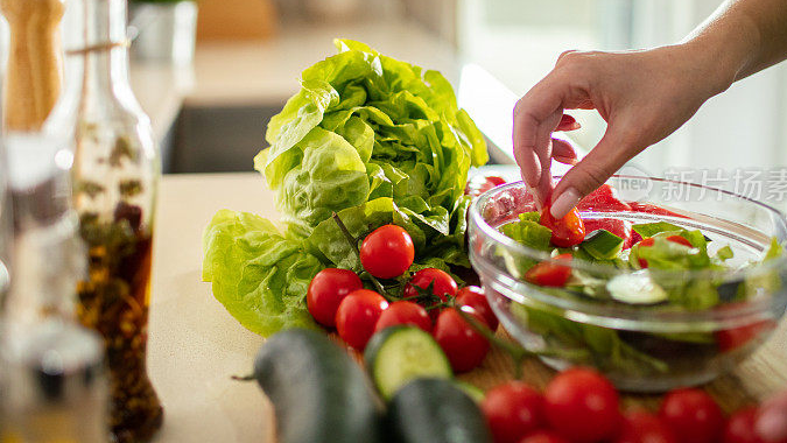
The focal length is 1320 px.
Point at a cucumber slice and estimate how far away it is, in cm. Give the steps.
Pixel: (403, 358)
Opposite edges: (365, 360), (445, 356)
Apparent span = √((445 − 365)² + (360 − 356)²) = 80 px
True span ≈ 4.8 cm
Distance = focal length × true span ÷ apparent span = 1320 × 4.8 ÷ 80 = 79.2 cm
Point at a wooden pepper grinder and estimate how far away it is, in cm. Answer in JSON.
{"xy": [30, 14], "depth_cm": 91.5}
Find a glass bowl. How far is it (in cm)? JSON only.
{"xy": [644, 327], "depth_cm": 78.4}
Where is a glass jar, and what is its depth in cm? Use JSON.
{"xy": [113, 189], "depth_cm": 74.8}
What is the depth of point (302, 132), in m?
0.989
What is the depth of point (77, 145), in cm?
75.4
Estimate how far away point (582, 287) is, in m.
0.803
